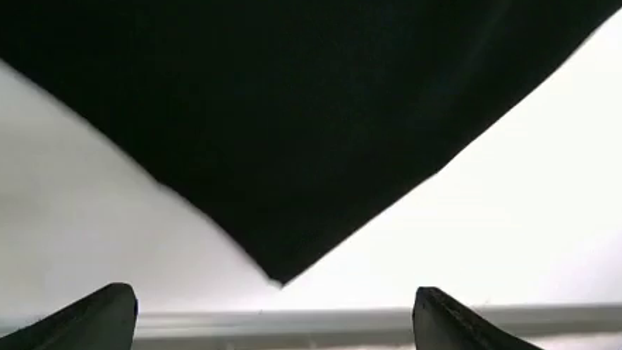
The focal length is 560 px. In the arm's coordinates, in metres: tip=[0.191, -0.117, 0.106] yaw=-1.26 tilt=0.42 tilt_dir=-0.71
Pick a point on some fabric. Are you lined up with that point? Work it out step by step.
Fabric: pixel (291, 52)
Going straight down, the gripper lands at: (194, 140)
Offset right in the picture ~ 0.039 m
Offset up in the picture ~ 0.032 m
Picture right, in the arm's axes = (cos(yaw), sin(yaw)) = (cos(-1.26), sin(-1.26)) = (0.306, -0.952)
Picture up, in the arm's axes = (-sin(yaw), cos(yaw)) = (0.952, 0.306)
Move = offset right * picture right + offset up * picture up = 0.039 * (0.306, -0.952) + 0.032 * (0.952, 0.306) = (0.042, -0.027) m
Goal = tip + move = (0.191, -0.117) + (0.042, -0.027) = (0.233, -0.144) m
Distance to move = sqrt(0.042**2 + (-0.027)**2) = 0.050 m
Lined up (within 0.02 m)? 0.050 >= 0.02, so no
